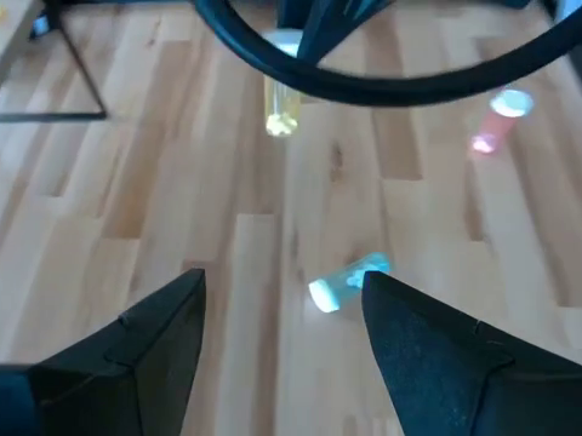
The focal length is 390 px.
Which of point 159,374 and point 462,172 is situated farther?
point 462,172

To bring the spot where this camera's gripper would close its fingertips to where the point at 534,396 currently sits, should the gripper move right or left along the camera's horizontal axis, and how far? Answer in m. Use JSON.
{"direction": "right", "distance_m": 0.032}

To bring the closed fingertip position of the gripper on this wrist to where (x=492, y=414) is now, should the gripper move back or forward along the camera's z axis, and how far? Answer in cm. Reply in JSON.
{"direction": "back", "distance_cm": 4.8}

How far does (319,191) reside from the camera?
1.255ft

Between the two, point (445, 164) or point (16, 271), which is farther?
point (445, 164)

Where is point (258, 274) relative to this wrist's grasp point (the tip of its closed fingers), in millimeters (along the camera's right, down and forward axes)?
(-29, 29, 230)

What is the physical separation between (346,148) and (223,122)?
0.14 meters

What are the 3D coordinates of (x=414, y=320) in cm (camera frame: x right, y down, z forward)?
(2.5, 2.1, 8.2)

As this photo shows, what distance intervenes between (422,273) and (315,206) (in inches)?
4.33

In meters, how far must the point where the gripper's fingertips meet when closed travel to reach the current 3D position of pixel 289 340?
0.22

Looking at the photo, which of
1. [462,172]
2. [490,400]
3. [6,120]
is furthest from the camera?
[6,120]

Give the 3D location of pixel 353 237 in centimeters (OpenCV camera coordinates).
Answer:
(5.5, 1.8, 35.9)

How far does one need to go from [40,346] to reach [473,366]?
13.63 inches

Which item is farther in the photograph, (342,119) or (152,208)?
(342,119)

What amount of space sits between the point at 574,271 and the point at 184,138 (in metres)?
0.38

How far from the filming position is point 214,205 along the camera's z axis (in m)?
0.37

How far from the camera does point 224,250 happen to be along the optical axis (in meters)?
0.35

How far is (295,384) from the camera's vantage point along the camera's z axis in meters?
0.30

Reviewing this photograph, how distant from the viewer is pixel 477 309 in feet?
1.08

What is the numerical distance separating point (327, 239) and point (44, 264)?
10.27 inches

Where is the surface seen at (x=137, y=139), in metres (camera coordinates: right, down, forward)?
(-0.167, -0.085, 0.414)

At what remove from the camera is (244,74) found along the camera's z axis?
466 mm

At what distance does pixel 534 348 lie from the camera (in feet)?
0.23

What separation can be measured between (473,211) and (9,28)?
413 mm

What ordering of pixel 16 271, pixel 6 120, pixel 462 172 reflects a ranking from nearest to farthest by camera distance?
pixel 16 271, pixel 462 172, pixel 6 120

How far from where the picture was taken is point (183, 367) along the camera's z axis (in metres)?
0.08

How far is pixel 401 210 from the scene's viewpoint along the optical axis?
1.227ft
